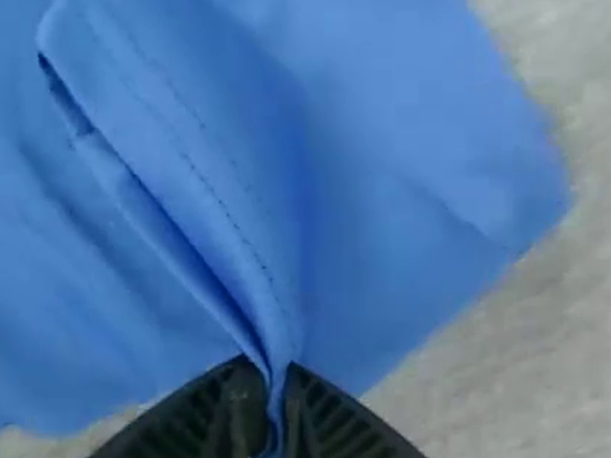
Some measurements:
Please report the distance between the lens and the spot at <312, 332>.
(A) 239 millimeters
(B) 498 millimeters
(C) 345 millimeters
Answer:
A
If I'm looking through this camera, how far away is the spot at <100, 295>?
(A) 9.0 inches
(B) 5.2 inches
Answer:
A
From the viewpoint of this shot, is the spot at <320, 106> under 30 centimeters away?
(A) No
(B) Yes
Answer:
B
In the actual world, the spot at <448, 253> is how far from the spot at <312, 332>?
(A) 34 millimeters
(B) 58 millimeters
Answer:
B
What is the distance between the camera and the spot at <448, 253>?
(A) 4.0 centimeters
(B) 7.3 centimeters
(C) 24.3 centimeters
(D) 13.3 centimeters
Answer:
C
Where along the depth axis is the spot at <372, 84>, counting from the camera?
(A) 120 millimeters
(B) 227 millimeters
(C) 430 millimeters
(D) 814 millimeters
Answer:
B
